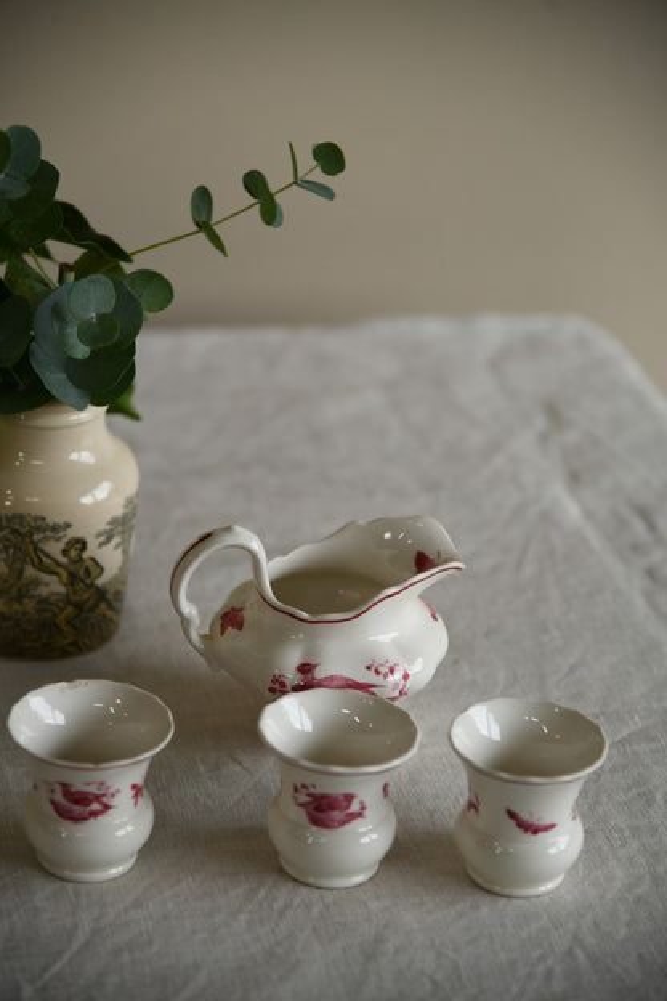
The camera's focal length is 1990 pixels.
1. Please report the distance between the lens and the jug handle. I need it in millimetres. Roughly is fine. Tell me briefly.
About 756 mm.
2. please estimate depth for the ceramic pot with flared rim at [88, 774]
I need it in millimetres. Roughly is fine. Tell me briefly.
Looks like 674 mm.
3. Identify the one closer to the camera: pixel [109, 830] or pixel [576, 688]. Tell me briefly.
The nearer one is pixel [109, 830].
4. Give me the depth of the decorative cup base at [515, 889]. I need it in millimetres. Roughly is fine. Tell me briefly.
About 693 mm.
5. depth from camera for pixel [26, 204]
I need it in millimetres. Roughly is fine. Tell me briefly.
Maybe 748 mm.
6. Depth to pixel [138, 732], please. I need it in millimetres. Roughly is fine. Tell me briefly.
Somewhere near 710 mm.
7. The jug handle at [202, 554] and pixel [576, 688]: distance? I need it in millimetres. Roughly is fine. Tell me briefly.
174 mm or so.
